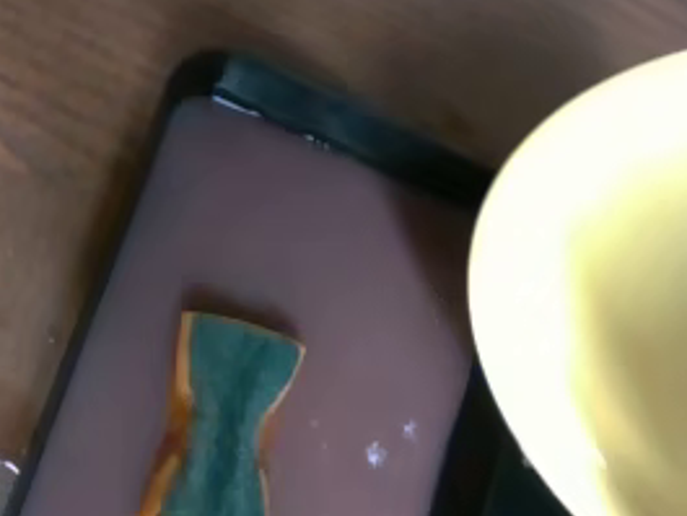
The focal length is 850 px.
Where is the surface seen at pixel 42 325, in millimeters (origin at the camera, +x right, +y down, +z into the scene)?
(-128, 28, 342)

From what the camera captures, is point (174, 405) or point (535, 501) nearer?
point (174, 405)

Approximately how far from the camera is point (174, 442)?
1.100 feet

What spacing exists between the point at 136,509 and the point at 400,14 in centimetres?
26.9

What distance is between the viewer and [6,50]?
1.175 feet

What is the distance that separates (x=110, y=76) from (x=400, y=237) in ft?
0.50

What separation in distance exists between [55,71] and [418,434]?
0.760ft

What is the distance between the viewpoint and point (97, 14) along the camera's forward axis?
377 millimetres

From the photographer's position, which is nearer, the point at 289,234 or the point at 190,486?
the point at 190,486

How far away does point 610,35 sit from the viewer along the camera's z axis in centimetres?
48.2

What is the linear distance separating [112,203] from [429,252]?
0.15 meters

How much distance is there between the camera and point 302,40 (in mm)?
414

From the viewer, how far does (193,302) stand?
1.199 feet

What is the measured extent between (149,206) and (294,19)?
11.9 cm

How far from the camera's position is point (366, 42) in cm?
42.7

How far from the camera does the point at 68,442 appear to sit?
334mm

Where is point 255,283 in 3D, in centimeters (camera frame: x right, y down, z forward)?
(-4.1, 1.2, 37.8)

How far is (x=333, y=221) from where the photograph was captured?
15.67 inches

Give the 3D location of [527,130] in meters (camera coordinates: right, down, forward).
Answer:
(0.088, -0.062, 0.452)

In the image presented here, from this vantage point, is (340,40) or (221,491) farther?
(340,40)

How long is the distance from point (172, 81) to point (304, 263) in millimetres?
102
